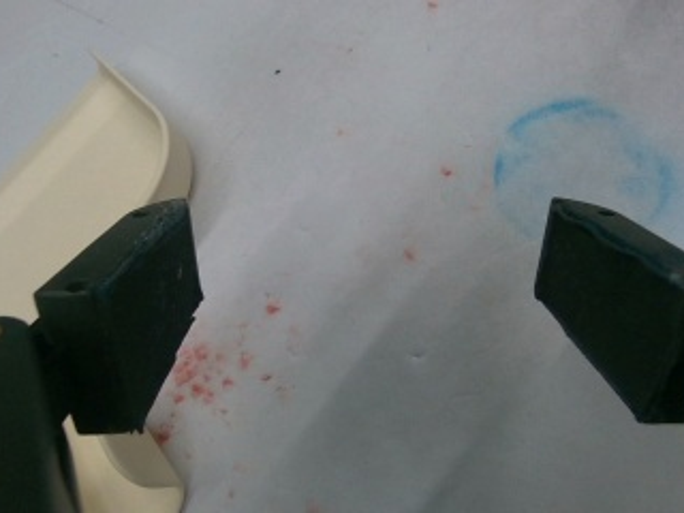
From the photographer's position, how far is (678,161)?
124 millimetres

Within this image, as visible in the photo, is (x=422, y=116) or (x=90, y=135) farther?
(x=90, y=135)

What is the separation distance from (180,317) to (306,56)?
0.417 ft

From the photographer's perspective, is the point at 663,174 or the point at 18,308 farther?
the point at 18,308

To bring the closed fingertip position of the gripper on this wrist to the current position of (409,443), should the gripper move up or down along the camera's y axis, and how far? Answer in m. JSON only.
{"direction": "down", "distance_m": 0.053}

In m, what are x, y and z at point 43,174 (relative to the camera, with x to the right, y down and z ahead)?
(-0.132, -0.036, 0.204)

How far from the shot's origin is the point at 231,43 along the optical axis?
199 mm

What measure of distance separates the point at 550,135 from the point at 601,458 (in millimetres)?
89

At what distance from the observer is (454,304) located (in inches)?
5.10

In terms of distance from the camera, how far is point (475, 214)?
13.7 centimetres

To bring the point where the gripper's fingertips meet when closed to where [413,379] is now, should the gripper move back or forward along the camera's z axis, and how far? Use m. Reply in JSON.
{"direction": "forward", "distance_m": 0.018}

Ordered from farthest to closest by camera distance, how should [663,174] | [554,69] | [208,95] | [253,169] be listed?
[208,95] → [253,169] → [554,69] → [663,174]

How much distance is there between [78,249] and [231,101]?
0.084m

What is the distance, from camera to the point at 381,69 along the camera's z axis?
0.552 ft

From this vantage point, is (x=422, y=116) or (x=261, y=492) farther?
(x=422, y=116)

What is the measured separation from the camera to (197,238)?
0.166 meters

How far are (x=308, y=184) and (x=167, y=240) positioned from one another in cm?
7.6

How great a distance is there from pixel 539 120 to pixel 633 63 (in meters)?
0.032

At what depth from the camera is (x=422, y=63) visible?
0.164 m

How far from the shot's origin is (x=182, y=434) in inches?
5.53

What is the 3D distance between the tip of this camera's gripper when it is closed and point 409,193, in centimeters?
4.5

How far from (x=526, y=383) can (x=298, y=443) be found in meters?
0.063

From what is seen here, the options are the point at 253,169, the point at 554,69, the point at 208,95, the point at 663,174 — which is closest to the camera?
the point at 663,174

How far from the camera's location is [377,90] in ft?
0.542

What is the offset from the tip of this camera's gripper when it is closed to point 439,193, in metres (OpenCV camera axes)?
(0.025, -0.015, 0.036)

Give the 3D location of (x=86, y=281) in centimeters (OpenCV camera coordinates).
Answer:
(-3.9, 0.4, 7.0)

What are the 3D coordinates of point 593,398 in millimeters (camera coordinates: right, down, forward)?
(61, 34, 111)
